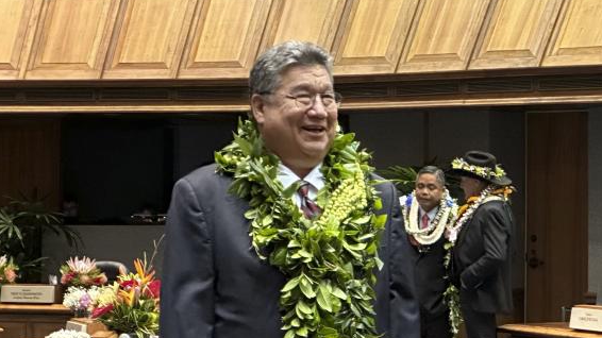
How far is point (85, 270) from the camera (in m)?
7.63
